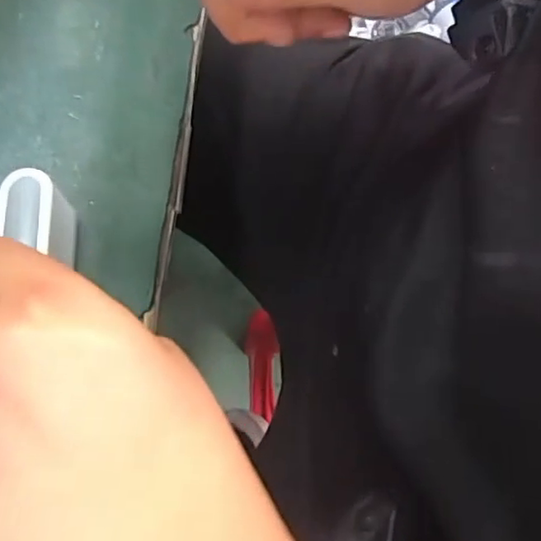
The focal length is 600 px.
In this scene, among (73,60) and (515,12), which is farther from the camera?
(73,60)

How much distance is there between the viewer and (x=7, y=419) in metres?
0.167

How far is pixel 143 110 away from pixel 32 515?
202mm

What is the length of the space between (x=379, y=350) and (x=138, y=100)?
0.577ft

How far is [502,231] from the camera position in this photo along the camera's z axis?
0.266 m

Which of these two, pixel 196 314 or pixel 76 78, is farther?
pixel 196 314

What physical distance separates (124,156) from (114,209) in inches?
1.16

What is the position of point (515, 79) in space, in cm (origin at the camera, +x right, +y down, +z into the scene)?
(10.8, -8.5, 26.7)

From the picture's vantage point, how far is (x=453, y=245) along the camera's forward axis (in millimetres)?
284

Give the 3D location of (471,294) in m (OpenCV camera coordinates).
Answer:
(0.086, 0.009, 0.269)

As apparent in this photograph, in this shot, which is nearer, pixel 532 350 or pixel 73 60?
pixel 532 350

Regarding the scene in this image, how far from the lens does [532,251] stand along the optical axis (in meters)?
0.255

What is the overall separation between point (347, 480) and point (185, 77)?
0.213 m

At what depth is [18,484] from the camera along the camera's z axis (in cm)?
16.7

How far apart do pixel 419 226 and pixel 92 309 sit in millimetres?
183

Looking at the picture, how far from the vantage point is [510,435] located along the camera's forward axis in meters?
0.227

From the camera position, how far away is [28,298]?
0.578ft

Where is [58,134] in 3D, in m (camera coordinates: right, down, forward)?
(-0.109, -0.070, 0.297)

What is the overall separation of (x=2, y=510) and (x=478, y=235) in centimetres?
21.4

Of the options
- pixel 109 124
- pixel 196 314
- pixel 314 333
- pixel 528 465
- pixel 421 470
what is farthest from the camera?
pixel 196 314

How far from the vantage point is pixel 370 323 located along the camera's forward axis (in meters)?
0.317

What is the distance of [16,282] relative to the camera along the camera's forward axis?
0.181 m

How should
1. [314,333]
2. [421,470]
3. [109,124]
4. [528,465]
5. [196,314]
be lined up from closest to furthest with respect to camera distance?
[528,465] → [421,470] → [109,124] → [314,333] → [196,314]
